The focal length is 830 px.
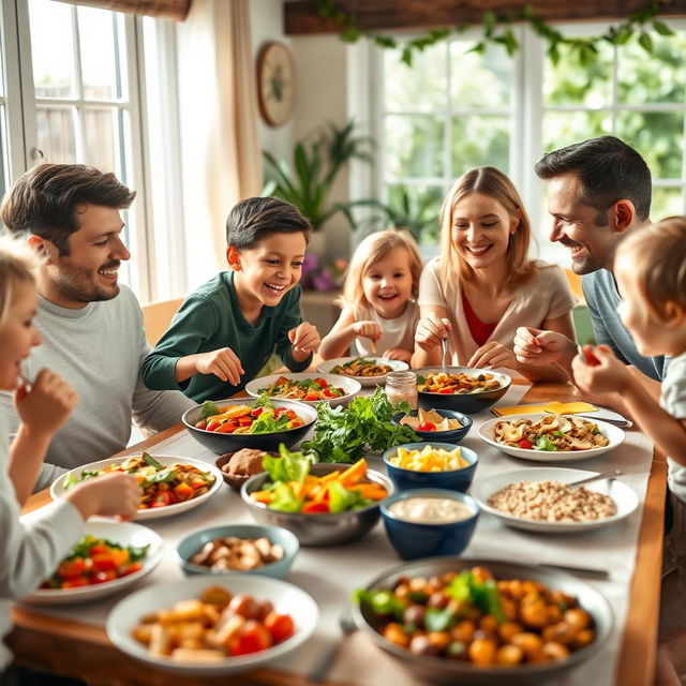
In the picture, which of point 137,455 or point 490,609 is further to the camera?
point 137,455

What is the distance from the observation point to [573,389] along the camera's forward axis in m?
2.46

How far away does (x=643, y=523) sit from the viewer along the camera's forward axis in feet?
4.83

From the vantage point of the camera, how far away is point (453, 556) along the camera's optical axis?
1287 mm

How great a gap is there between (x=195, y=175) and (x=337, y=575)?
3344mm

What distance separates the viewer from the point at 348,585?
1.25m

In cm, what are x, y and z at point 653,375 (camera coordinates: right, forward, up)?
(95, 254, -10)

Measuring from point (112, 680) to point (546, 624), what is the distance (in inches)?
22.6

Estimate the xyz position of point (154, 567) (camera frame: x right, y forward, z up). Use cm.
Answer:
(-28, 126, -34)

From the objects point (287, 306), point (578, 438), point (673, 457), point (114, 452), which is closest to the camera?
point (673, 457)

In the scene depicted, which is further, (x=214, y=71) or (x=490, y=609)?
(x=214, y=71)

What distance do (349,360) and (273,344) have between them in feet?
0.94

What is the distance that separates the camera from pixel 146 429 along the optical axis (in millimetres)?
2533

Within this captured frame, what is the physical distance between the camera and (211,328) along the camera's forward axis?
2.50 m

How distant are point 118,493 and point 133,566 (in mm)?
142

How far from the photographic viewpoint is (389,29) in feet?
16.2

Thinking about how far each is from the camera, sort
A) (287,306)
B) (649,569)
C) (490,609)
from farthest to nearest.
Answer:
1. (287,306)
2. (649,569)
3. (490,609)

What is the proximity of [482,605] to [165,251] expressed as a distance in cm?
359

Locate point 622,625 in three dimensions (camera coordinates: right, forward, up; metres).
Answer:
(0.38, 1.13, -0.39)

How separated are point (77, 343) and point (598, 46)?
154 inches

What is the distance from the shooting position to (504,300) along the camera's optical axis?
287 cm

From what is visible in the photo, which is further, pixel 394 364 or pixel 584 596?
pixel 394 364

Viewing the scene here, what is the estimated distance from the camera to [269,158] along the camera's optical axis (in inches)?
191
